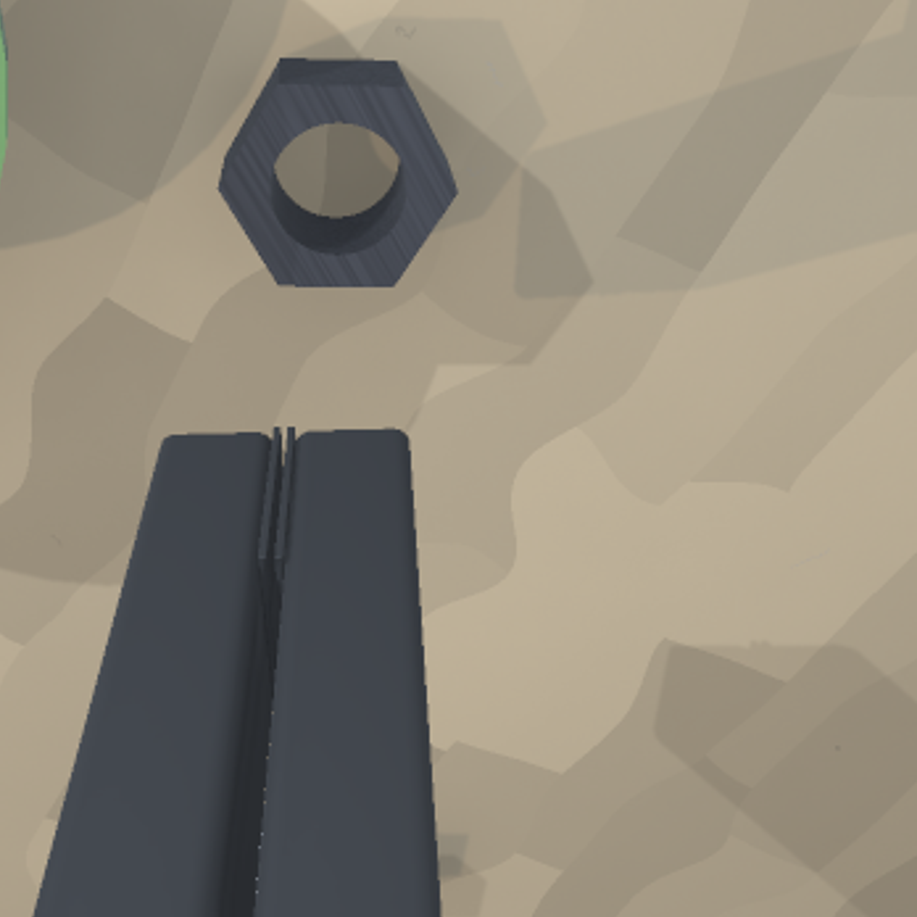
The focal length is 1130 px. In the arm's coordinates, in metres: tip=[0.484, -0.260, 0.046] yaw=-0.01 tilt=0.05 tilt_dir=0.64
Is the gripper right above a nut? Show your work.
Nut: at (335, 238)
Spot straight below the gripper: (296, 323)
Offset right in the image ≈ 0.006 m
Offset up in the image ≈ 0.016 m
Image right, in the arm's axes = (cos(yaw), sin(yaw)) = (cos(-0.01), sin(-0.01)) = (1.000, -0.010)
Image up, in the arm's axes = (-sin(yaw), cos(yaw)) = (0.010, 1.000)
Move = offset right × image right + offset up × image up = 0.006 × (1.000, -0.010) + 0.016 × (0.010, 1.000) = (0.006, 0.016) m
New position = tip + move = (0.484, -0.260) + (0.006, 0.016) = (0.490, -0.244) m
Length of the move = √(0.006² + 0.016²) = 0.017 m
Lined up (within 0.02 m)? 0.017 < 0.02, so yes
